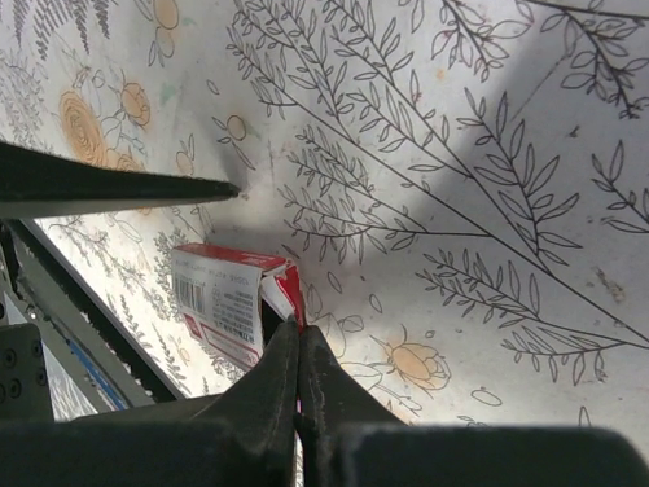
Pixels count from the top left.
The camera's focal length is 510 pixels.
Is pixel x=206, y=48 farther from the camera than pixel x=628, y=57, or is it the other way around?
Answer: pixel x=206, y=48
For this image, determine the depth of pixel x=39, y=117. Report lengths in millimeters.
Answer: 258
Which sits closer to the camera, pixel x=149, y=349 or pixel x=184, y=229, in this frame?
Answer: pixel x=184, y=229
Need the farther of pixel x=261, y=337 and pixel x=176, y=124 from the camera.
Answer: pixel x=176, y=124
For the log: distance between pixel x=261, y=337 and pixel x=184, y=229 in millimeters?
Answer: 80
